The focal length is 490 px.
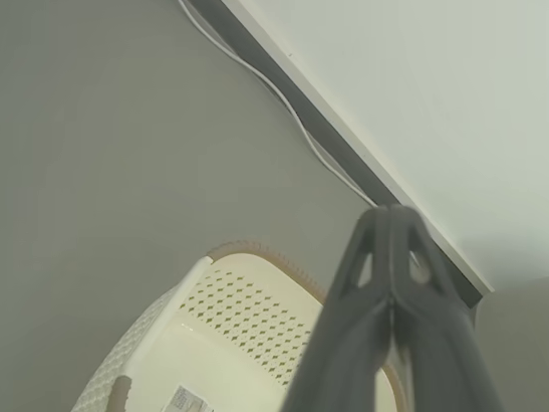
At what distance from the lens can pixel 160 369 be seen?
0.553 metres

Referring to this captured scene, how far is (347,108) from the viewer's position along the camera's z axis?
2.727 feet

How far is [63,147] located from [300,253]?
33.6cm

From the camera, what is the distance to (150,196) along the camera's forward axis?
639 mm

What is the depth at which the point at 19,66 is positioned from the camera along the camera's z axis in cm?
60.2

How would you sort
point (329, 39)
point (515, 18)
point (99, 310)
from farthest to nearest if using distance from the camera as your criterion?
point (329, 39) → point (515, 18) → point (99, 310)

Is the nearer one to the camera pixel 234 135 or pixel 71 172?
pixel 71 172

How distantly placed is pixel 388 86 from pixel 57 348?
564 mm

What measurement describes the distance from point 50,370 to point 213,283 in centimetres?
15.7

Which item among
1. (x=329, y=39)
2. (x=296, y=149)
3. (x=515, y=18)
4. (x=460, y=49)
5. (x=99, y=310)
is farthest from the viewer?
(x=296, y=149)

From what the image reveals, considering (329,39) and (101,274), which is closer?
(101,274)

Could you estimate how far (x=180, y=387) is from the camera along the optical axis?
55.8 centimetres

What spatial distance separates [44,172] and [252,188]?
268 mm

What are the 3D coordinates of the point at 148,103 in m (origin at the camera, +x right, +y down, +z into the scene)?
(-0.160, -0.137, 0.692)

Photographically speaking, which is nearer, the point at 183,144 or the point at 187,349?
the point at 187,349

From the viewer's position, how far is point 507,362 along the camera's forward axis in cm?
67.3

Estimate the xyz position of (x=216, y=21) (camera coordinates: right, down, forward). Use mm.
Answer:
(-91, -301, 824)

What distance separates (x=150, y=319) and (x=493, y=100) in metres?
0.580

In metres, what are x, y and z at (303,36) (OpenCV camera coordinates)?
(0.047, -0.273, 0.783)

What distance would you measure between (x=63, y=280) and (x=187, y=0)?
0.489 meters

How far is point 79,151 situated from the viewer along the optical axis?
60.6 centimetres

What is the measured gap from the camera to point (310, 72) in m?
0.818

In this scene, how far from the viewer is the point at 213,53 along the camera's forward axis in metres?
0.807
